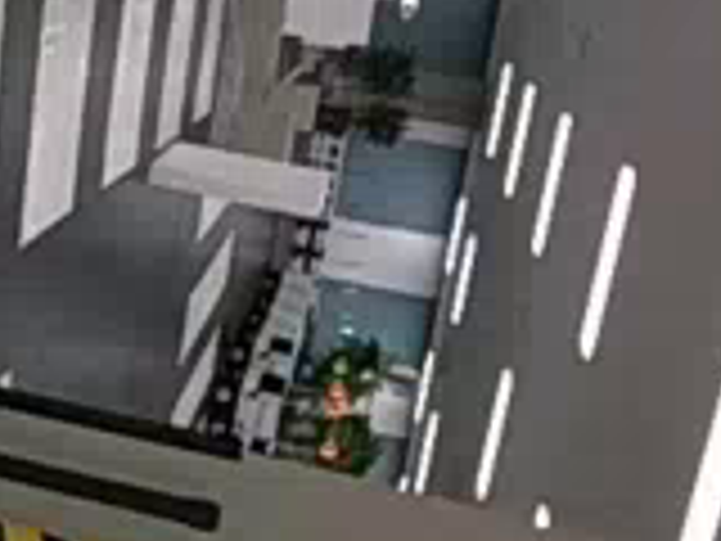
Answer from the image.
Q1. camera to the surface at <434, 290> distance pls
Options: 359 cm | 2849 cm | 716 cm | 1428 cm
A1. 1428 cm

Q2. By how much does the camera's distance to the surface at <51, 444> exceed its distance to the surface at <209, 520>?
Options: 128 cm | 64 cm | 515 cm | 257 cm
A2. 64 cm

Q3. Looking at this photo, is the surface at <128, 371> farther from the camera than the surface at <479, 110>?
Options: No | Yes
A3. No

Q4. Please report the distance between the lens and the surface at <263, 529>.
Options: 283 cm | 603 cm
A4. 283 cm

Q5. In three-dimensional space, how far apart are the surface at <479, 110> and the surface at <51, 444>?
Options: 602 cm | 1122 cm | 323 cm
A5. 1122 cm

